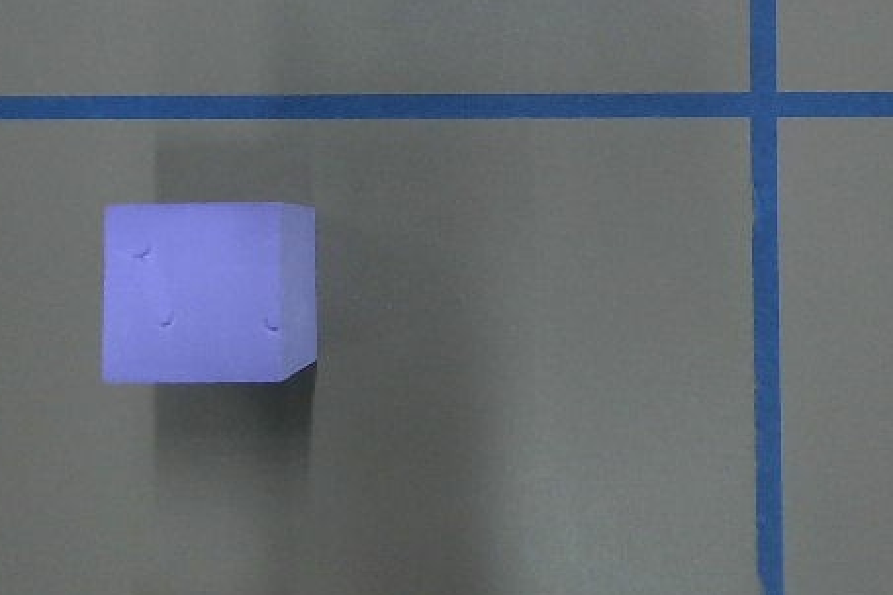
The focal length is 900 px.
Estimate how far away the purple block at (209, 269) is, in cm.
30.2
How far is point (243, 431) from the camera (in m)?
0.360
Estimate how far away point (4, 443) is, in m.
0.365
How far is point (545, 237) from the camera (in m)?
0.357
